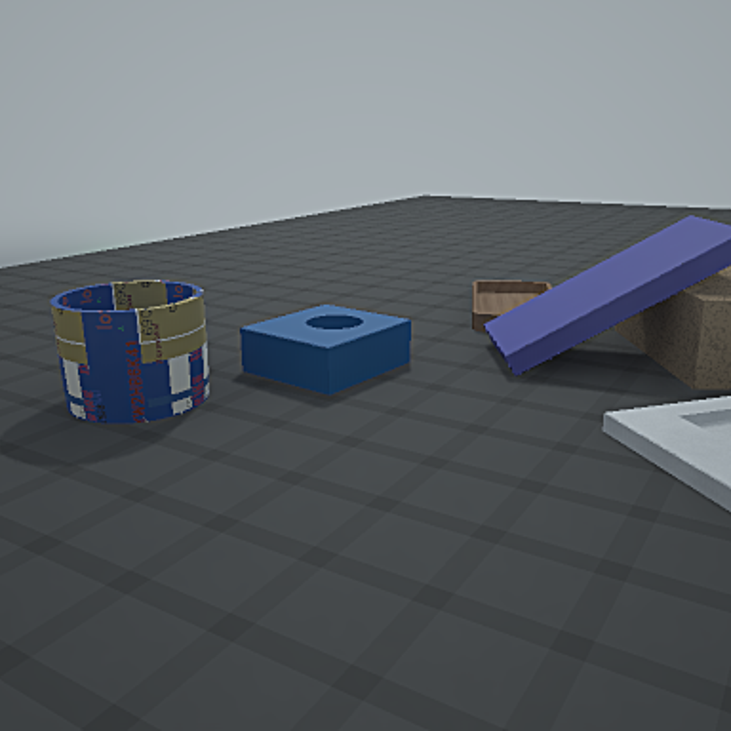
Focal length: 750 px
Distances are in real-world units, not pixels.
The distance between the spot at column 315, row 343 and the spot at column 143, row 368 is 0.085m.
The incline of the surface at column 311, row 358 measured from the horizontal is 90°.
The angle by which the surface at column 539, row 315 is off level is 28°.
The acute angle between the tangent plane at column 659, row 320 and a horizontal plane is 90°.
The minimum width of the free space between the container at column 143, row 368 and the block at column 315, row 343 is 0.027m.
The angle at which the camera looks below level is 18°.
